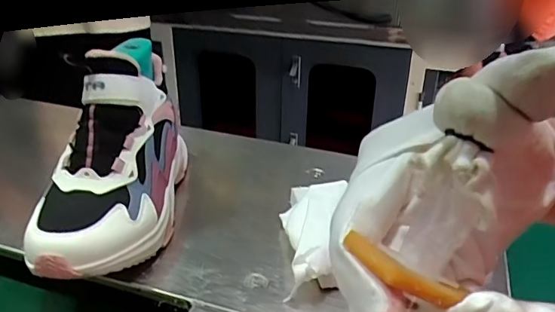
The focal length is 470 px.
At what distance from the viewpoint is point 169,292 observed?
38.1 cm

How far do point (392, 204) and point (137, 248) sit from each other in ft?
0.873

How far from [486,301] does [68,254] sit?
29.9 centimetres

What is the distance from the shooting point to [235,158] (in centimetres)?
68.4

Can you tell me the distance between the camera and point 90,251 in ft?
1.170

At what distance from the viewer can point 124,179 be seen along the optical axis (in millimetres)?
405

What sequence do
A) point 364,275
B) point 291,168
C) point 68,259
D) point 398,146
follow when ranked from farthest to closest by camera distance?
point 291,168 → point 68,259 → point 398,146 → point 364,275

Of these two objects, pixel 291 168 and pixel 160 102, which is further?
pixel 291 168

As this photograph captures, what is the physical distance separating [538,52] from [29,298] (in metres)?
0.437

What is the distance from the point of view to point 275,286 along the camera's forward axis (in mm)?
388

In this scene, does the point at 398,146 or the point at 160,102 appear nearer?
the point at 398,146

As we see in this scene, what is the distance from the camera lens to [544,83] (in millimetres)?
128

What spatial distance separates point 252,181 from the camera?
27.67 inches

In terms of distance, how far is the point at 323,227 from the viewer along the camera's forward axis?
0.383 m

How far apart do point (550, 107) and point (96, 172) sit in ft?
1.154

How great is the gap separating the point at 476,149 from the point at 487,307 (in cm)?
4.8

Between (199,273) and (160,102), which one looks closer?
(199,273)

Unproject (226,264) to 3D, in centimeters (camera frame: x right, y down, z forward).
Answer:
(-4.4, 9.5, 41.0)

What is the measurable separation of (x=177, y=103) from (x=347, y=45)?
0.710 meters

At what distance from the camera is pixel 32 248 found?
1.141 feet

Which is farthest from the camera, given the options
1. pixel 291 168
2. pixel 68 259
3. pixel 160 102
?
pixel 291 168

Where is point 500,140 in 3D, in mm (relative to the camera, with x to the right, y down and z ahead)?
(69, -5, 145)

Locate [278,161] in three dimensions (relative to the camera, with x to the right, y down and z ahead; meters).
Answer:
(0.002, 0.008, 0.652)
